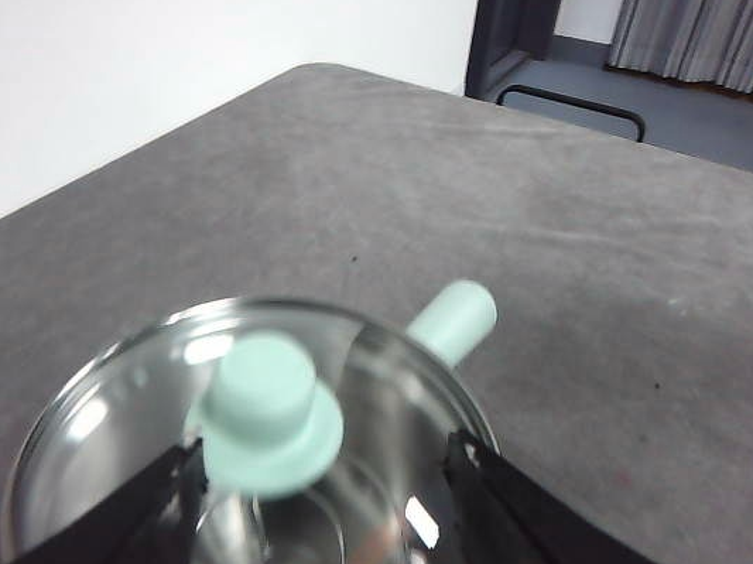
Question: need to line the fingers up with the lid at (147, 379), which way, left or right?
Answer: left

Question: Along the gripper's forward direction, how far do the fingertips have left to the lid at (147, 379), in cm?
Answer: about 11.1 cm

